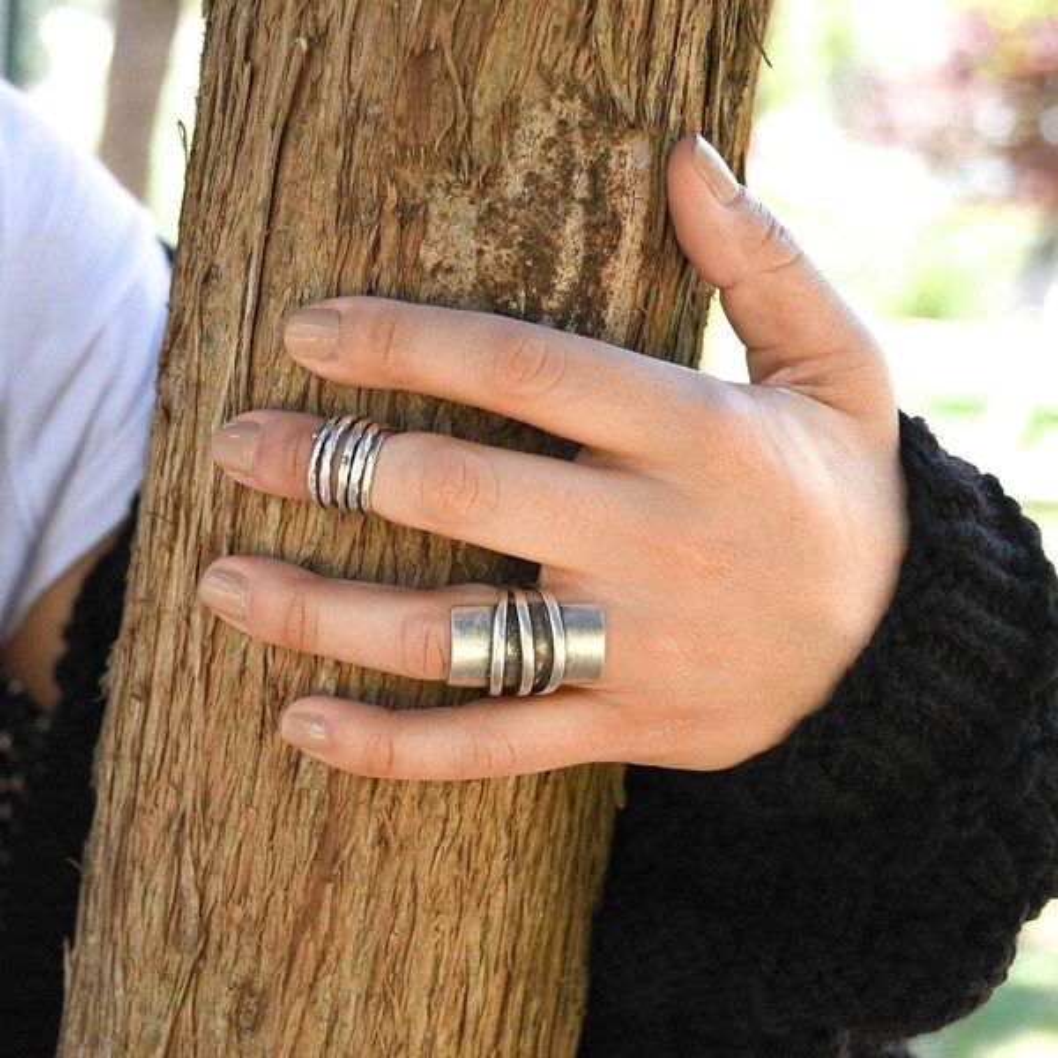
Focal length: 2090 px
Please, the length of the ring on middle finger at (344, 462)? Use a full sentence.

The actual length of the ring on middle finger at (344, 462) is close to 1.7 centimetres.

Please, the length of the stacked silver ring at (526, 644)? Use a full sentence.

The actual length of the stacked silver ring at (526, 644) is close to 2.7 centimetres.

